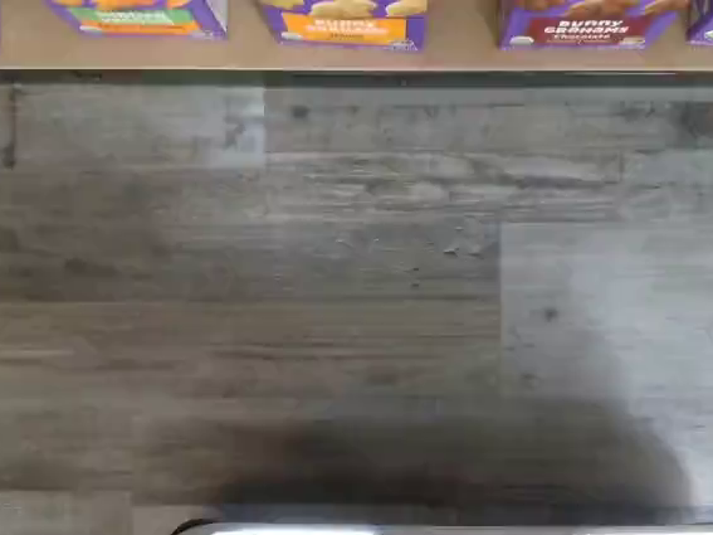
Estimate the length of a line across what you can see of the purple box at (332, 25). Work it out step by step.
Actual span: about 13.8 cm
Opposite edges: (269, 25), (425, 25)
Apparent span = 425 - 269 = 156 px
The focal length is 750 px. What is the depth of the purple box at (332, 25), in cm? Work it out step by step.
Depth = focal length * actual span / apparent span = 750 * 13.8 / 156 = 66.3 cm
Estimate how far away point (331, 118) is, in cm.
79.4
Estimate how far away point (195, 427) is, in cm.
80.0
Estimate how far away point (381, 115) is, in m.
0.793
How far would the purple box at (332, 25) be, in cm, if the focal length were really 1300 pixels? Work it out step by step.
Depth = focal length * actual span / apparent span = 1300 * 13.8 / 156 = 115.0 cm
